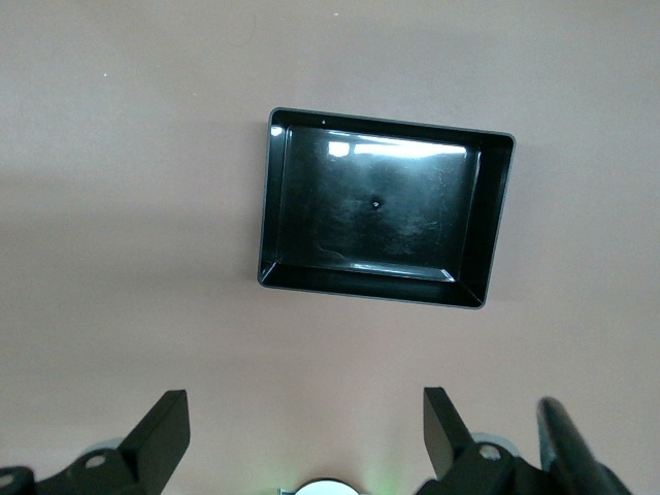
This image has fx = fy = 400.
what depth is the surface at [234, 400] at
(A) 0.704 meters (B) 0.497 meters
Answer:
(A) 0.704 meters
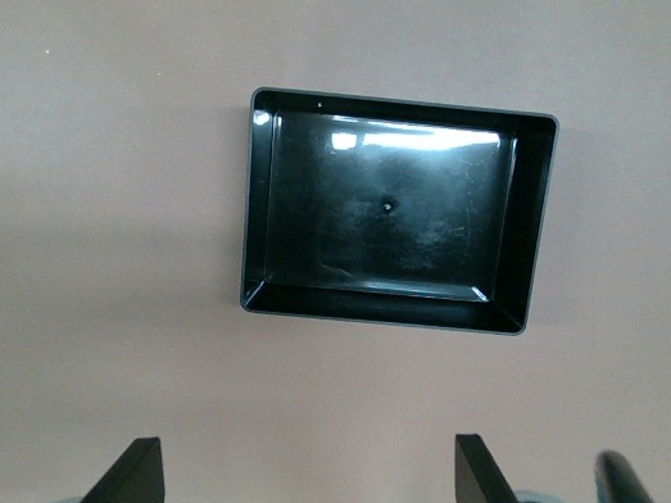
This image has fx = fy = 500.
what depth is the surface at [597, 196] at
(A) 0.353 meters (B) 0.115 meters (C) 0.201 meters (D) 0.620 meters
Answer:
(D) 0.620 meters
